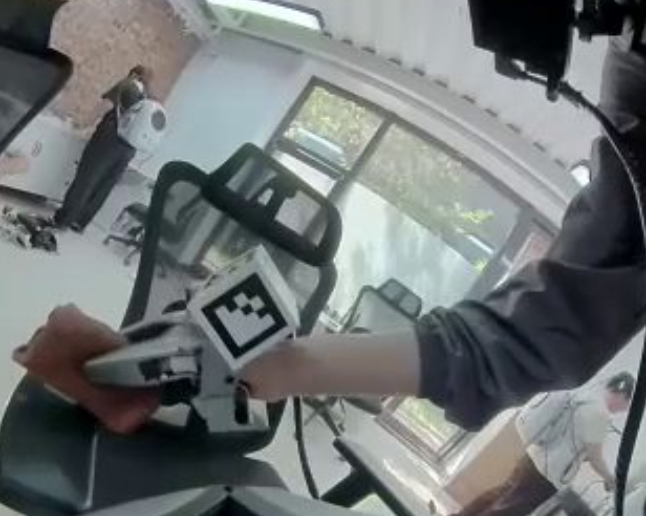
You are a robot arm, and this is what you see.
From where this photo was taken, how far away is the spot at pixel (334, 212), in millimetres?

Approximately 811 mm.

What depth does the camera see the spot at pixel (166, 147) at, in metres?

Approximately 3.383 m.

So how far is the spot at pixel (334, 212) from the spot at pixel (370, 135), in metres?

Approximately 2.965 m.

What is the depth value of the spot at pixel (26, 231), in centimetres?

Approximately 151.4 cm.

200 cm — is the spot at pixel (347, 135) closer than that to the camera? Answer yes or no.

No.

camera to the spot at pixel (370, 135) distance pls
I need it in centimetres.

Approximately 348.4 cm.

